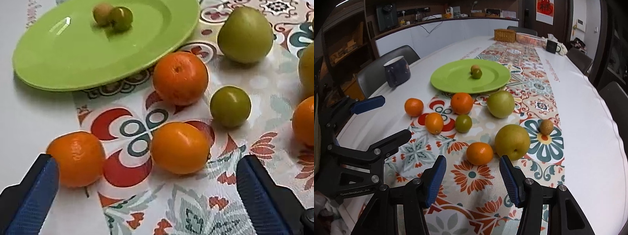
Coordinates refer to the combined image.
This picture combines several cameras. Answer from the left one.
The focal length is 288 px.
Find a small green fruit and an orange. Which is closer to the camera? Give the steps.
Small green fruit: at (230, 107), depth ≈ 18.8 cm
Orange: at (179, 147), depth ≈ 16.7 cm
Comparison: 16.7 < 18.8
Closer: orange
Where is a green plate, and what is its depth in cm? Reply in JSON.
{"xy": [66, 65], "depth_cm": 29.6}
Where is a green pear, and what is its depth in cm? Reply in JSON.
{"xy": [245, 35], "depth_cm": 21.7}
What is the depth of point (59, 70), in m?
0.286
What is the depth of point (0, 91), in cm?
30.2
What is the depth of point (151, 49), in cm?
27.2
